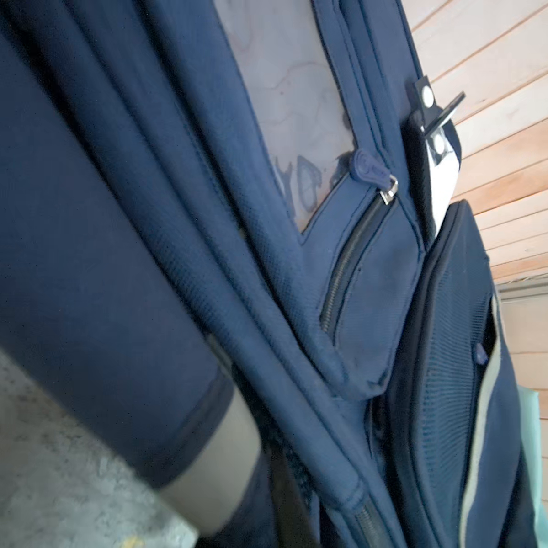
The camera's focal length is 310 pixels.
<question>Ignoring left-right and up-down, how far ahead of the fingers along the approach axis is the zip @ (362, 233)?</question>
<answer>2.5 in</answer>
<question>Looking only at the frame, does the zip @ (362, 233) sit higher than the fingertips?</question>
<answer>yes</answer>
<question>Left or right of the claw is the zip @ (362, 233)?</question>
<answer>right</answer>
